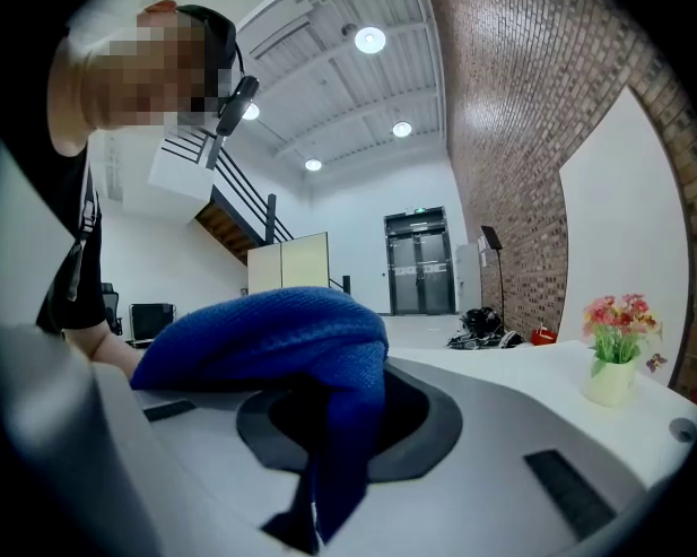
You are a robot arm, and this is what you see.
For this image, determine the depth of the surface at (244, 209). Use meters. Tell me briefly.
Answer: Around 4.0 metres.
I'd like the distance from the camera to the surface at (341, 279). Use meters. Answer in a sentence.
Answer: It's roughly 6.4 metres from the lens.
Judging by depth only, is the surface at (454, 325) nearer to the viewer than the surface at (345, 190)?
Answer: yes
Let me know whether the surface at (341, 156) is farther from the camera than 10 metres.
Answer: no
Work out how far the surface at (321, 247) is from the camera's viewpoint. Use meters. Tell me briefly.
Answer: Roughly 2.7 metres from the viewpoint.
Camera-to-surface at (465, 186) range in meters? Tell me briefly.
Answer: Maybe 3.7 metres.
